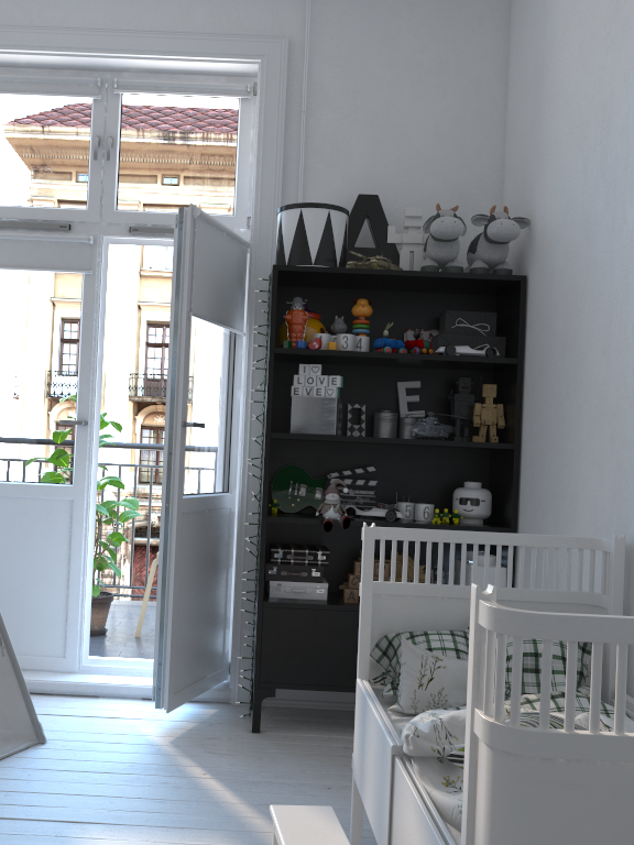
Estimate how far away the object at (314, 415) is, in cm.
360.5
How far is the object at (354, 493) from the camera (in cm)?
375.2
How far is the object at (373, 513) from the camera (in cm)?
360.0
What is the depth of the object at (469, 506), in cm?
363.8
